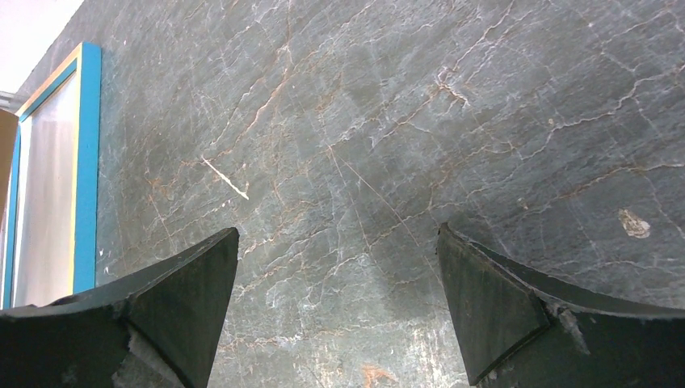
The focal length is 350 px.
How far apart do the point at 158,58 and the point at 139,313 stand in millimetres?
324

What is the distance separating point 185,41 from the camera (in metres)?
0.301

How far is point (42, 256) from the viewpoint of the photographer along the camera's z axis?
1.625ft

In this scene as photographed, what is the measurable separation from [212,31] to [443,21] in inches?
7.68

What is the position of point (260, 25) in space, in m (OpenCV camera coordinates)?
(-0.056, -0.118, 0.241)

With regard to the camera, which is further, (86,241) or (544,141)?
(86,241)

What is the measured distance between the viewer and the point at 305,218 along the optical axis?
0.203m

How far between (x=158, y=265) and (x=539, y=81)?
5.88 inches

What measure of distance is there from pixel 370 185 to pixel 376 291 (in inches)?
2.07

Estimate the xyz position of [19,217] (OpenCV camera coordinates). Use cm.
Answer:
(-54.3, 3.8, 58.6)

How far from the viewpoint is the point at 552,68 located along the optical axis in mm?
133

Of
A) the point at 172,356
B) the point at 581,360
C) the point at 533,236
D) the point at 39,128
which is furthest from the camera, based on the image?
the point at 39,128

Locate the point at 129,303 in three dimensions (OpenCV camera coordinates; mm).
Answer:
(-44, 23, 73)

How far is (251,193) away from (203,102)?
0.098 meters

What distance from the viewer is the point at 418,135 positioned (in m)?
0.164

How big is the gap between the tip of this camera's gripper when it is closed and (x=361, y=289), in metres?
0.043

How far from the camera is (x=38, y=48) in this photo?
2.041 feet

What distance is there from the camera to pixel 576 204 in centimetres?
12.5

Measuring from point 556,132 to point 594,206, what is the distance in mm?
30

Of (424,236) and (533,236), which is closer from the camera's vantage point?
(533,236)

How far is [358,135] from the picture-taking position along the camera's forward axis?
0.184 meters

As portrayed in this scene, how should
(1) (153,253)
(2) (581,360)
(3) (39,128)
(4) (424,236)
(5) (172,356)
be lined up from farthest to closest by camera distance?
1. (3) (39,128)
2. (1) (153,253)
3. (4) (424,236)
4. (5) (172,356)
5. (2) (581,360)

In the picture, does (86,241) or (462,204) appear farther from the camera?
(86,241)

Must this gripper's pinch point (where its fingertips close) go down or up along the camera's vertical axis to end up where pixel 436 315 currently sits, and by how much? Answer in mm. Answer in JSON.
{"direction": "down", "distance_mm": 36}

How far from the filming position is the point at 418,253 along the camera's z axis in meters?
0.160

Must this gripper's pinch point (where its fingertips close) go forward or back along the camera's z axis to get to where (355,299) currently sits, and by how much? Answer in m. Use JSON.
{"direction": "forward", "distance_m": 0.028}

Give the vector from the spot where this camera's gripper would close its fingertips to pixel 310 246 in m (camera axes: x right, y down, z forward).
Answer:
(-0.016, 0.012, 0.049)
